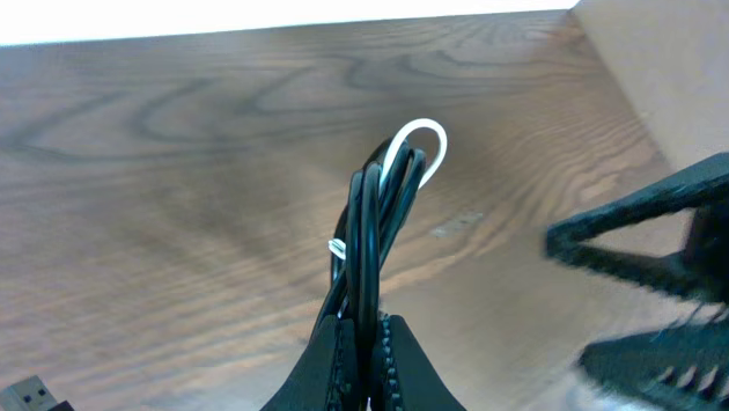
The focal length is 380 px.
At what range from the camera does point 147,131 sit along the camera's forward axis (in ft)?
1.169

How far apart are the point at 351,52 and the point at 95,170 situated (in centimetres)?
31.9

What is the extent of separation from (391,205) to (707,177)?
132 mm

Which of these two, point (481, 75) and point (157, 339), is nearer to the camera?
point (157, 339)

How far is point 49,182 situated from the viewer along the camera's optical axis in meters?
0.312

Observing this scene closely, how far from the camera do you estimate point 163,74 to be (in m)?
0.383

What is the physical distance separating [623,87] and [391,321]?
82.6 cm

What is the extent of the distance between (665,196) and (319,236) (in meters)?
0.290

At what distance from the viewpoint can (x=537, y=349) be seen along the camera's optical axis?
432 mm

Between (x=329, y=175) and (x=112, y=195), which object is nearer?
(x=112, y=195)

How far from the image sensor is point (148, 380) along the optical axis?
29.0cm

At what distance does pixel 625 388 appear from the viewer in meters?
0.107

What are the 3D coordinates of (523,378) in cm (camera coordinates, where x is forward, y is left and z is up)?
(41.2, -17.6, -19.1)

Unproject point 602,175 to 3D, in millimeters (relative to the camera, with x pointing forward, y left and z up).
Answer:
(592, -378, 48)

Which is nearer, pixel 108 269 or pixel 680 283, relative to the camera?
pixel 680 283

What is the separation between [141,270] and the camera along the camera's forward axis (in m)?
0.315

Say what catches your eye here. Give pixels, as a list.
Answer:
- thin black cord (365,228)
- thin white cord (422,124)

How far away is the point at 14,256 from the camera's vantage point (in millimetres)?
286
